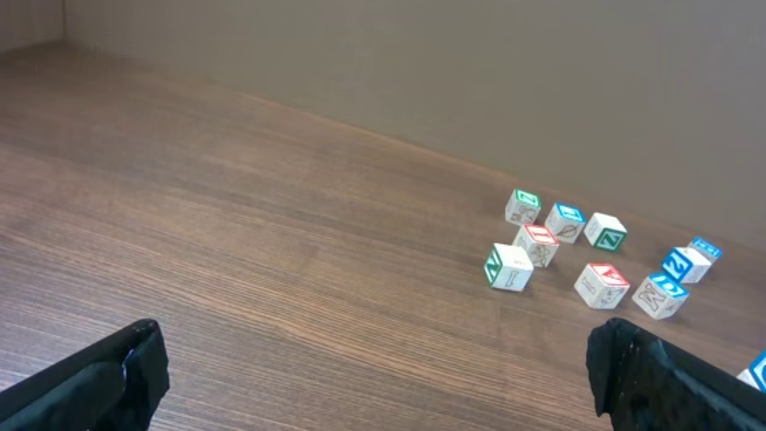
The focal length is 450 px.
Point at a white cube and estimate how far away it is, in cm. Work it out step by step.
Pixel: (601, 286)
Edges: (585, 301), (615, 270)
Size in the image = √((615 - 585)² + (301 - 270)²) = 43 px
Physical size ≈ 4.0 cm
Distance = focal length · physical size / size in the image = 450 · 4.0 / 43 = 41.9 cm
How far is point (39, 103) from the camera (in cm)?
46.1
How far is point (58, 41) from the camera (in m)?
0.616
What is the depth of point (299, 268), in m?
0.354
